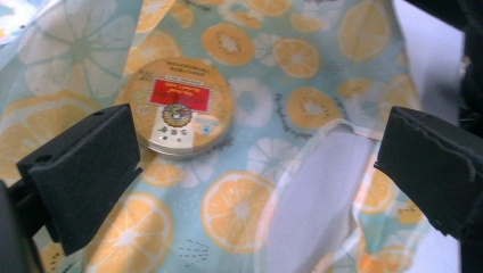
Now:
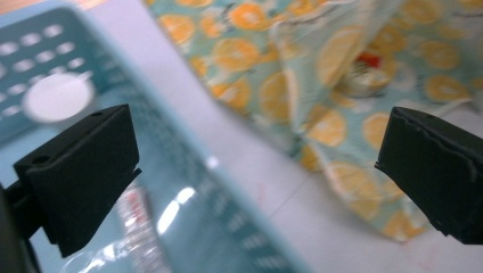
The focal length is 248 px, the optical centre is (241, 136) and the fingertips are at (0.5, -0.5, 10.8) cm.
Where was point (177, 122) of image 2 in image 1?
out of view
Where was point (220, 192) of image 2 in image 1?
out of view
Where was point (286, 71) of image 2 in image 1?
out of view
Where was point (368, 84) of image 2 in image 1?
[191, 145]
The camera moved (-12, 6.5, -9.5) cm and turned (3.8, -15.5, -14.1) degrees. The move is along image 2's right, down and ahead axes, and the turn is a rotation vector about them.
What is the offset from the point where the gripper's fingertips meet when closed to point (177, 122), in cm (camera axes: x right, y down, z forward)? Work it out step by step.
Match in image 1: out of view, so can't triangulate
Depth: about 14.0 cm
Right of the camera = (x - centre x) * depth / focal length = (177 - 241) * 14.0 / 248 = -3.6 cm
Down from the camera = (y - centre y) * depth / focal length = (122 - 136) * 14.0 / 248 = -0.8 cm
Offset = (right, down, depth) - fingertips = (-3.6, -0.8, 14.0) - (0.5, -0.5, 10.8) = (-4.1, -0.3, 3.2) cm
Between the fingers? no
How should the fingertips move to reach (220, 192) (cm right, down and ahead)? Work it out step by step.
Match in image 1: out of view, so can't triangulate
Depth: about 14.3 cm
Right of the camera = (x - centre x) * depth / focal length = (220 - 241) * 14.3 / 248 = -1.2 cm
Down from the camera = (y - centre y) * depth / focal length = (192 - 136) * 14.3 / 248 = 3.2 cm
Offset = (right, down, depth) - fingertips = (-1.2, 3.2, 14.3) - (0.5, -0.5, 10.8) = (-1.7, 3.7, 3.5) cm
Between the fingers? no
